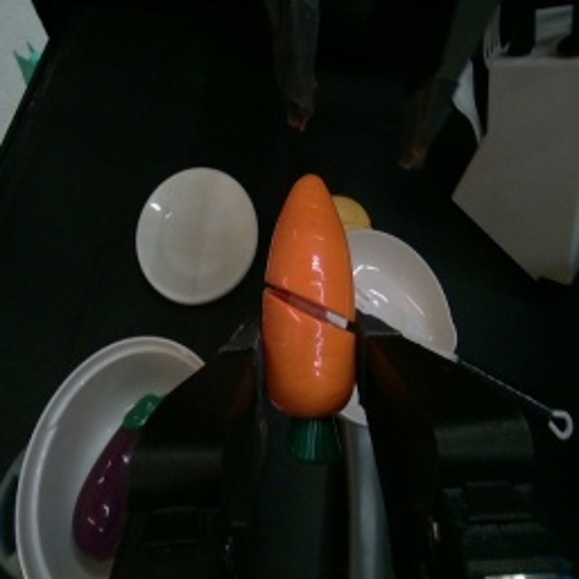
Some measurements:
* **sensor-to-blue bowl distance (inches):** no blue bowl in this image
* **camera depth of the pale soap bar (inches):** no pale soap bar in this image
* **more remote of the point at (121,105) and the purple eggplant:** point at (121,105)
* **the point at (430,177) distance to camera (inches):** 13.7
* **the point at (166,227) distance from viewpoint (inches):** 12.4
